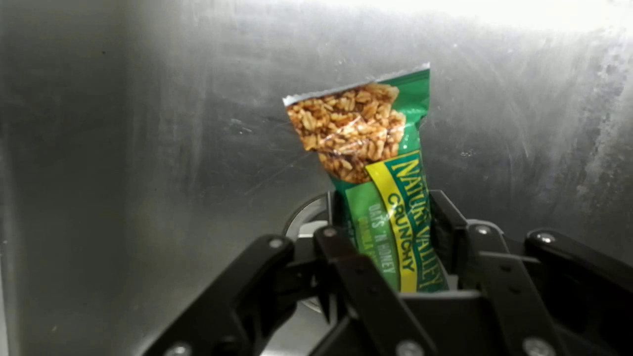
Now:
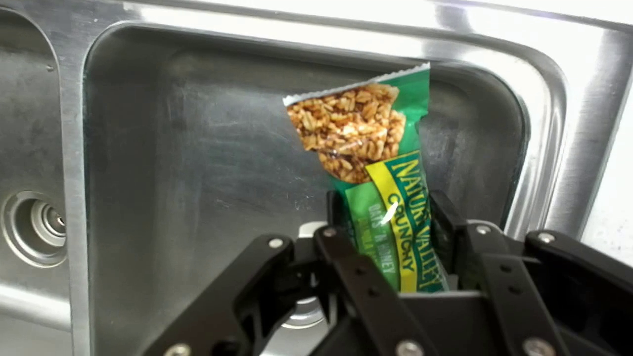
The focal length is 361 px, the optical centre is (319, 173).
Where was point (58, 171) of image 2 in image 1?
out of view
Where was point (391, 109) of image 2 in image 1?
moved
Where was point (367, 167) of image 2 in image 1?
moved
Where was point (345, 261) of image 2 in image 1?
on the gripper
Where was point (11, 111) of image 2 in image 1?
out of view
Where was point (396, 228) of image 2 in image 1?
moved
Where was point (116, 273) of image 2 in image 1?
[59, 237]
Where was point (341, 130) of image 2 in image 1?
moved
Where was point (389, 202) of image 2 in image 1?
moved
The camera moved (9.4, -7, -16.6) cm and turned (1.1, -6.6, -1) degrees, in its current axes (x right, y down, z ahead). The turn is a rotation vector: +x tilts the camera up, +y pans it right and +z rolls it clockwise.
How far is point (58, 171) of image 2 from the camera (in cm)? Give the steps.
Match in image 1: out of view, so can't triangulate
Estimated depth ~ 48.4 cm
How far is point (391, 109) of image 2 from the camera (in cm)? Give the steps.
Match in image 1: it moved, so can't triangulate
Estimated depth ~ 14.9 cm
